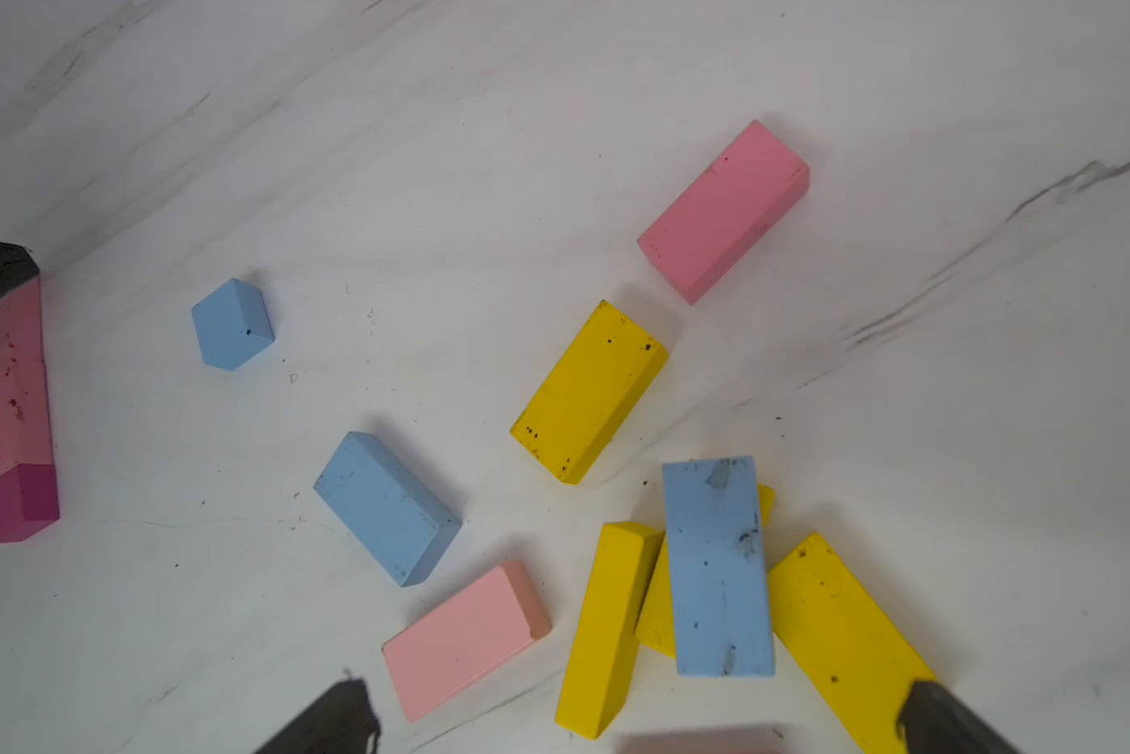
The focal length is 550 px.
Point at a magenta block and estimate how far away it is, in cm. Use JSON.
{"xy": [19, 501], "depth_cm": 28.1}
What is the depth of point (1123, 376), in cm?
17.2
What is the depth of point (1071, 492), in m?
0.171
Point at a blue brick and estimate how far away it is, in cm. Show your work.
Pixel: (717, 566)
Opposite edges: (670, 573), (766, 566)
Span in the image = √((766 - 670)² + (573 - 566)²) = 96 px
Actual span ≈ 2.9 cm
Depth = focal length · actual span / span in the image = 550 · 2.9 / 96 = 16.6 cm
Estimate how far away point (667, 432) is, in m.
0.209
